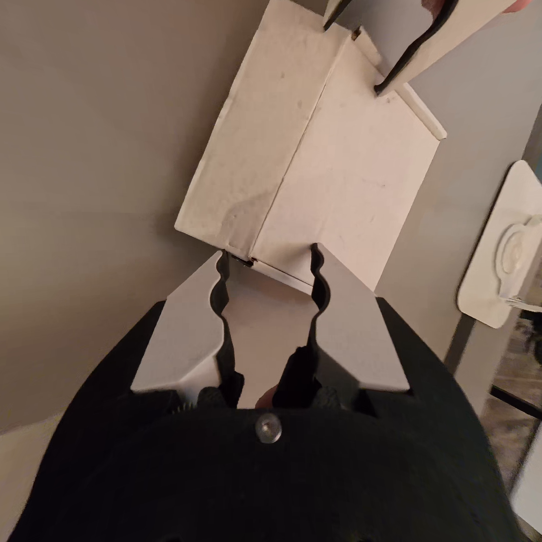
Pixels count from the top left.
[INFO] farther from lens, pixel (492, 135) or pixel (334, 117): Pixel (492, 135).
[INFO] 3D dist pixel (492, 135) to pixel (334, 117): 0.292 metres.
[INFO] farther target (pixel (524, 249), pixel (65, 498)): Pixel (524, 249).
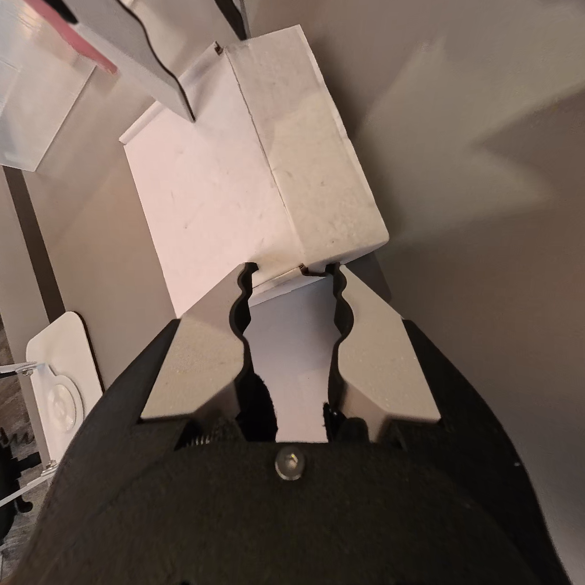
[INFO] farther from lens, pixel (558, 201) or pixel (247, 307): Pixel (558, 201).
[INFO] 3D dist pixel (383, 116) to pixel (213, 423): 0.200 metres.
[INFO] farther target (pixel (456, 232), pixel (213, 423)): Pixel (456, 232).
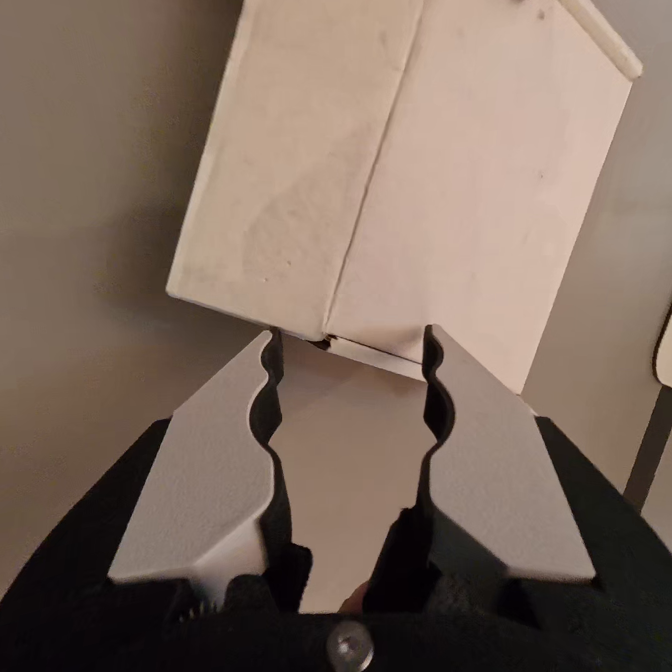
[INFO] farther from lens, pixel (535, 102) or pixel (352, 374): Pixel (352, 374).
[INFO] 3D dist pixel (66, 462) to pixel (138, 444): 0.100 metres.
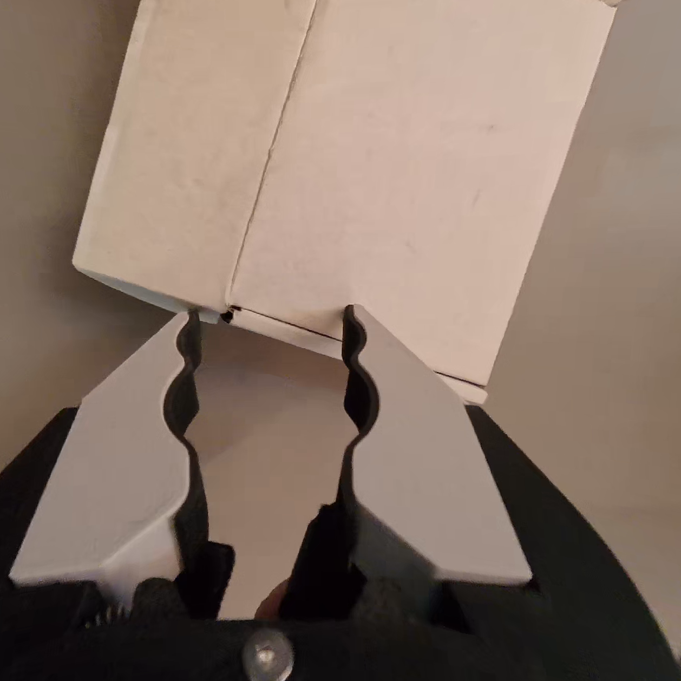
[INFO] farther from lens, pixel (54, 161) or pixel (409, 464): Pixel (54, 161).
[INFO] 3D dist pixel (336, 18) to pixel (54, 161): 0.114 metres.
